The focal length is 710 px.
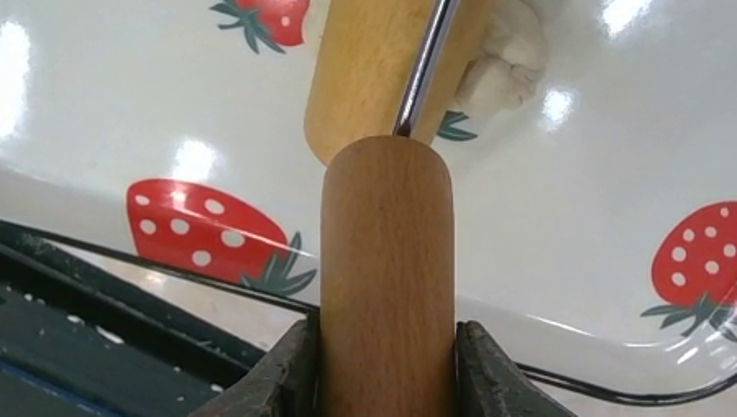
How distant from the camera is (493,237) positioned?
0.884 ft

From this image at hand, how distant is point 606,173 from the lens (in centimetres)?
24.2

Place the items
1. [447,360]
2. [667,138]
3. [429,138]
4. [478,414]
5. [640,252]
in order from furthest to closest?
1. [640,252]
2. [667,138]
3. [429,138]
4. [447,360]
5. [478,414]

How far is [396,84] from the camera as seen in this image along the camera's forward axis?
0.181 meters

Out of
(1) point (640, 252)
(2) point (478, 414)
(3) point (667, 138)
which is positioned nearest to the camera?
(2) point (478, 414)

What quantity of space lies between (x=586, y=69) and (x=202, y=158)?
0.472 feet

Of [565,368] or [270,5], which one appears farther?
[565,368]

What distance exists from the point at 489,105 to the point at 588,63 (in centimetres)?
3.4

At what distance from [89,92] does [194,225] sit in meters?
0.064

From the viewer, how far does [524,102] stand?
22.6 centimetres

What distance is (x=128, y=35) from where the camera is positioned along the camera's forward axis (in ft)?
0.811

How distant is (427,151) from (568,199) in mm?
114

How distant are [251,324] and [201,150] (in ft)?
0.320

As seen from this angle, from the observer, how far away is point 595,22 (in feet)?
0.693

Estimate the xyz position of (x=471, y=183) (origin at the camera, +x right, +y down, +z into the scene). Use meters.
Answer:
(0.038, -0.009, 0.256)

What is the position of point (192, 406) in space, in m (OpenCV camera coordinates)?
(-0.092, 0.105, 0.378)

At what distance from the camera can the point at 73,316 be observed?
35.3 centimetres

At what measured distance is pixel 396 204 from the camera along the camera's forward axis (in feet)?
0.471

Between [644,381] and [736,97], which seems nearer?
[736,97]

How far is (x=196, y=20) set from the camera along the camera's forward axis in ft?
0.782

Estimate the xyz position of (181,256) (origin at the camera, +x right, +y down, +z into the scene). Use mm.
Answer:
(-76, 20, 296)

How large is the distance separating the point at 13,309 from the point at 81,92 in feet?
0.488

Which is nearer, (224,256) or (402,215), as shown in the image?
(402,215)
